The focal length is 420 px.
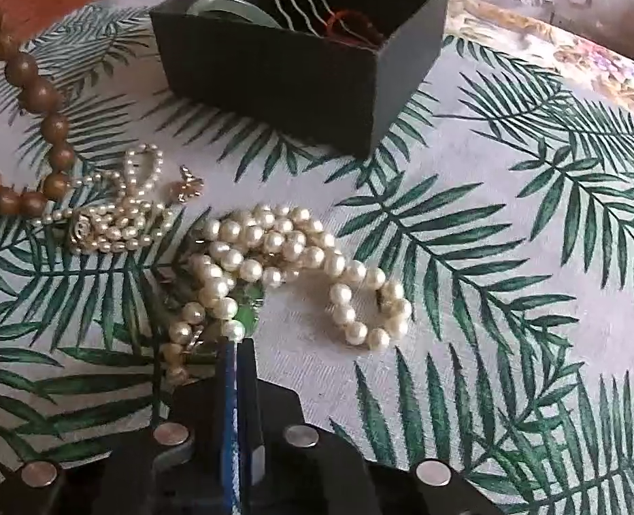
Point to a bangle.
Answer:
(229, 9)

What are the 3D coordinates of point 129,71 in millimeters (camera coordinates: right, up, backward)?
(-124, 129, -246)

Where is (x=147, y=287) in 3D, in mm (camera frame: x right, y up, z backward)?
(-64, -12, -150)

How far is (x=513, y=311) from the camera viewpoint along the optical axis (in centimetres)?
14.7

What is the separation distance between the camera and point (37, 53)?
28.5cm

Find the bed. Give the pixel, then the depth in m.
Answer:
(542, 333), 0.142 m

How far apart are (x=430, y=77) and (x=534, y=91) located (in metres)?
0.075

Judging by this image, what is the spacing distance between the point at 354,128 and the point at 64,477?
0.167 m

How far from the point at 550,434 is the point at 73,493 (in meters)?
0.141

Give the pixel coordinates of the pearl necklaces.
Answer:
(292, 258)

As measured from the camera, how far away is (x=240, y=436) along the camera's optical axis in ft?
0.264

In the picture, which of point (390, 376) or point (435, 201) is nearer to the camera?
point (390, 376)

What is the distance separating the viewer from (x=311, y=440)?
79 millimetres

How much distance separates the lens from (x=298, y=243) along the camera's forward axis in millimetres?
150

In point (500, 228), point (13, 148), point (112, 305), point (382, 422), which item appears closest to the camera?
point (382, 422)

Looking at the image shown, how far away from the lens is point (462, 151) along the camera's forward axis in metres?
0.197

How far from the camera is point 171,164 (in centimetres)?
18.9

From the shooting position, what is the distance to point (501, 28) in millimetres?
952

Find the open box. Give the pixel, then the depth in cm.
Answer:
(297, 60), 16.4 cm

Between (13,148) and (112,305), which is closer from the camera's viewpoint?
(112,305)

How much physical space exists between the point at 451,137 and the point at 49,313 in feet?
0.672

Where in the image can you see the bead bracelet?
[6, 115]
